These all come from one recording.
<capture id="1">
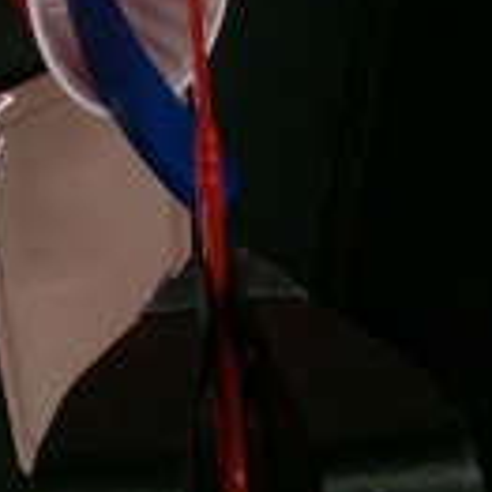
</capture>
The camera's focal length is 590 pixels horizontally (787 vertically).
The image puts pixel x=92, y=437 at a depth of 7.5 centimetres.
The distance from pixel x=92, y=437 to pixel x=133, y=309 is 37.3 centimetres.
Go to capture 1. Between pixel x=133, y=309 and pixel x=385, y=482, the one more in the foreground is pixel x=385, y=482.
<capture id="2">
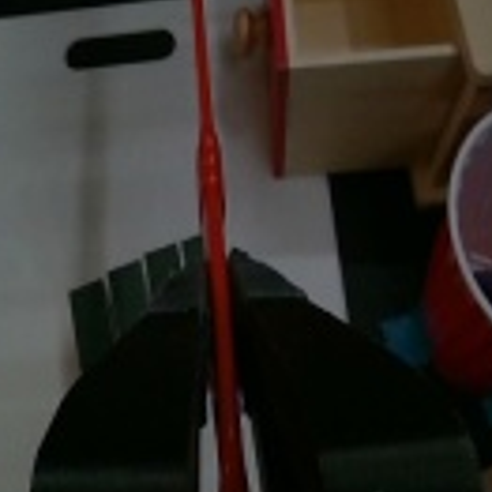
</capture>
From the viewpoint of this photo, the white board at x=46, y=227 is 37.8 centimetres away.
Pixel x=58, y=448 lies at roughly 7.2 centimetres from the camera.
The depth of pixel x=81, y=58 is 42.3 centimetres.
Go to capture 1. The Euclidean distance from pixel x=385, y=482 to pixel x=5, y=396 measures 37.0 centimetres.
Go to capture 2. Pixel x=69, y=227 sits 37.8 centimetres from the camera.
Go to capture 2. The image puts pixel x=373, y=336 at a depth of 36.3 centimetres.
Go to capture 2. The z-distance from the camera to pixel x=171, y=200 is 38.7 centimetres.
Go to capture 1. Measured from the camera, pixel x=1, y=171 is 34.2 centimetres away.
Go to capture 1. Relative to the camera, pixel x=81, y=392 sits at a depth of 8.4 centimetres.
